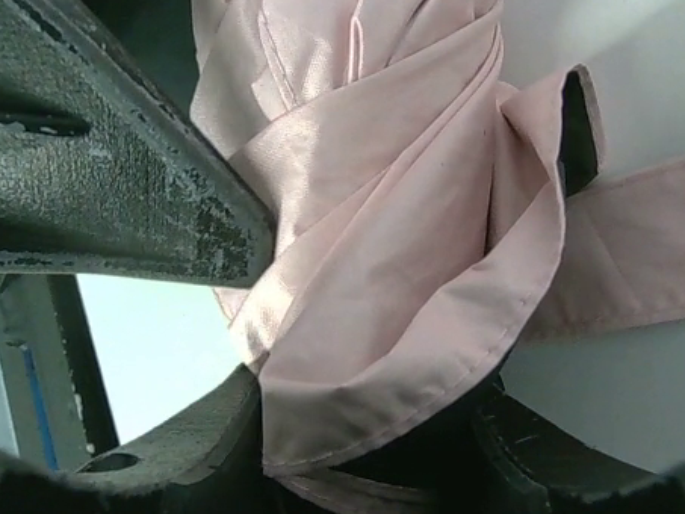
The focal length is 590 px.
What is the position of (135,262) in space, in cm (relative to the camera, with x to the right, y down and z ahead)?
(-4.0, 0.1, 11.4)

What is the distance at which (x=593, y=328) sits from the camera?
5.46 inches

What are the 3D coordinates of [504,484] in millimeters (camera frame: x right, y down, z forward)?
(20, 28, 72)

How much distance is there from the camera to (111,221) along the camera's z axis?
0.111 m

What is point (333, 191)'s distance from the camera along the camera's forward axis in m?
0.113

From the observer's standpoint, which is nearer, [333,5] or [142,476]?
[142,476]

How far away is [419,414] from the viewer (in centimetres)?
9.9

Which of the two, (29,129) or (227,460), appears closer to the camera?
(227,460)

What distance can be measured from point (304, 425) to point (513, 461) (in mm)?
39

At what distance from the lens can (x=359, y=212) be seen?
110mm

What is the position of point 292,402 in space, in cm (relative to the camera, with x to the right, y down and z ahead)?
(-0.9, 2.6, 10.4)

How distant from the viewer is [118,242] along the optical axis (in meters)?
0.113

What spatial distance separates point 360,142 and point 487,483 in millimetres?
64

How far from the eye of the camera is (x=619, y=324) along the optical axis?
13.4 cm

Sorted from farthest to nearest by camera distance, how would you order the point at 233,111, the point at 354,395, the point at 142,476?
the point at 233,111
the point at 354,395
the point at 142,476

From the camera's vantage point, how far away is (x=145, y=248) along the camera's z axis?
0.113 meters

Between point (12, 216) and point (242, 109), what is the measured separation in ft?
0.160

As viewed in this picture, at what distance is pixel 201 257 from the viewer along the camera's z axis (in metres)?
0.114

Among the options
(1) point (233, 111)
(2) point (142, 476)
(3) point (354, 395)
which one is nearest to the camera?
(2) point (142, 476)

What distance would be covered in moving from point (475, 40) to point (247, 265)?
0.201ft

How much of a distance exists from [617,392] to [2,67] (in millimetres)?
140

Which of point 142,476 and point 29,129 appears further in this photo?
point 29,129

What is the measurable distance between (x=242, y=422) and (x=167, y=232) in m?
0.039
